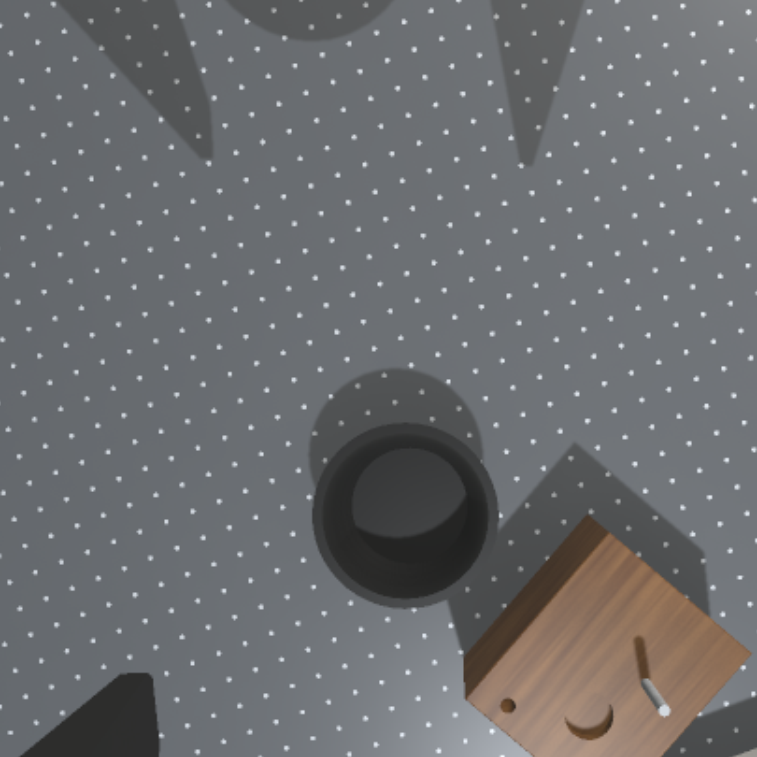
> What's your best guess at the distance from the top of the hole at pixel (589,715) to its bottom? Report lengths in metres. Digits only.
0.005
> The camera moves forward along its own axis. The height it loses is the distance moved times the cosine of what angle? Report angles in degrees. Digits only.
6
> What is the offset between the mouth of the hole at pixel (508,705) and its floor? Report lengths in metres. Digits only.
0.012
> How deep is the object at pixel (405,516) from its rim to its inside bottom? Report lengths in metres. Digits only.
0.030
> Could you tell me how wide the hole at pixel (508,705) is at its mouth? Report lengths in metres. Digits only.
0.006
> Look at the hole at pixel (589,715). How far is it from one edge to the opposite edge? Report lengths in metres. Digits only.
0.019
